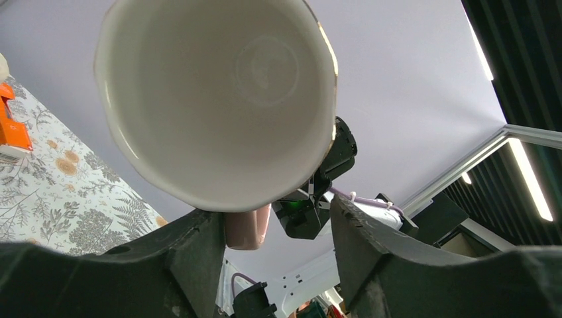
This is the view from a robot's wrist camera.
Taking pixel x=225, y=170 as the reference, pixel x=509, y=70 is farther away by 191 centimetres.
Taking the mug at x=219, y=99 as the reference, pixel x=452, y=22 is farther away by 58 centimetres.
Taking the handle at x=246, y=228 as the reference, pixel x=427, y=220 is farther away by 87 centimetres.
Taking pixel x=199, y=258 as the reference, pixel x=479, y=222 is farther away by 419 centimetres.
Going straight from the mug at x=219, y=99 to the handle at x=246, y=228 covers 7 centimetres.
